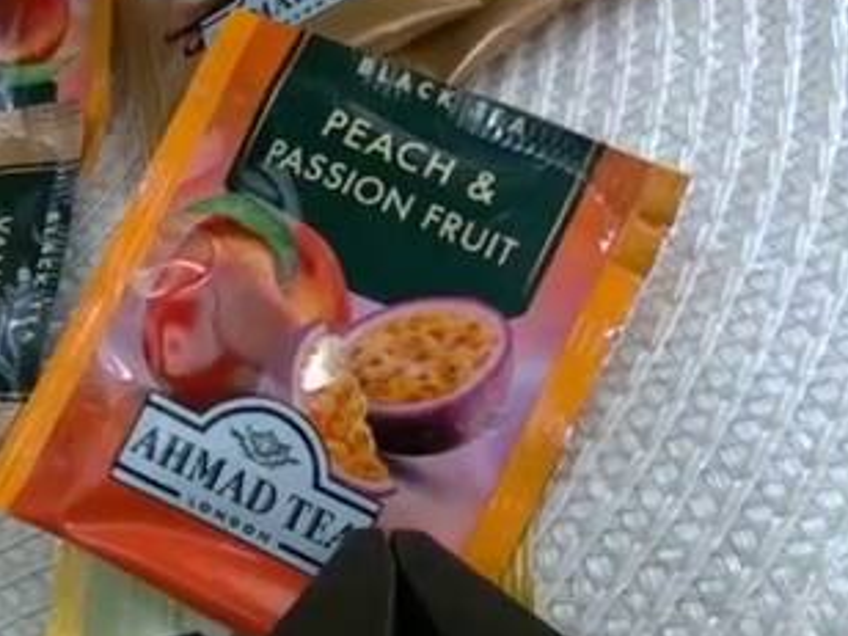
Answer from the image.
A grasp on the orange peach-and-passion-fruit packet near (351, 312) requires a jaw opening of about 6.1 cm.
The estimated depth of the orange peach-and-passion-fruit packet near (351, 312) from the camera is 10.8 cm.
